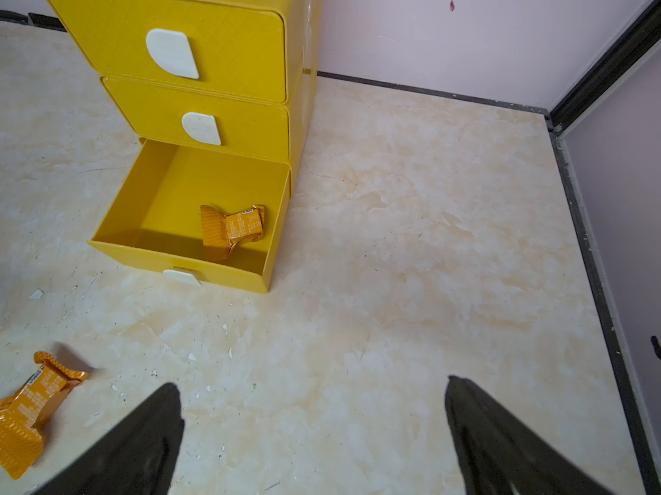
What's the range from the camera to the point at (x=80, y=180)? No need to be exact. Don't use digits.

three hundred seventy millimetres

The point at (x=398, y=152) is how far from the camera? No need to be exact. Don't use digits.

four hundred forty-eight millimetres

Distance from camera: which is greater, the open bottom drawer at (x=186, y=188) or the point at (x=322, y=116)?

the point at (x=322, y=116)

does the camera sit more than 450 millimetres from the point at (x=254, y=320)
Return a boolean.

false

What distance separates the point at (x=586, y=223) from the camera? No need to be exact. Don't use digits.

four hundred seventy-nine millimetres

